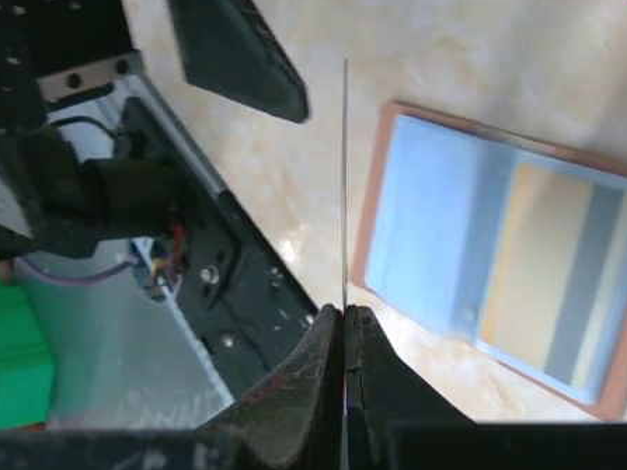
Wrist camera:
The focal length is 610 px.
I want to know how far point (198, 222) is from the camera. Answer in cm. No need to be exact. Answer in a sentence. The z-distance from the camera to point (198, 222) is 46 centimeters.
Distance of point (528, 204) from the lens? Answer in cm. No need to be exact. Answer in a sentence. In camera coordinates, point (528, 204) has a depth of 26 centimeters.
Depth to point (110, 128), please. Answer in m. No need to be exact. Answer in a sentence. Seen from the camera, point (110, 128) lies at a depth of 0.57 meters.
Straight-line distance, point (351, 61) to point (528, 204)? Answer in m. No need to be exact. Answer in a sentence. distance from point (351, 61) to point (528, 204) is roughly 0.14 meters
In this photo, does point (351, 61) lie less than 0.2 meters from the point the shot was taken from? no
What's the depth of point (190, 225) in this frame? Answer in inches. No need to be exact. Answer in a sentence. Point (190, 225) lies at roughly 19 inches from the camera.
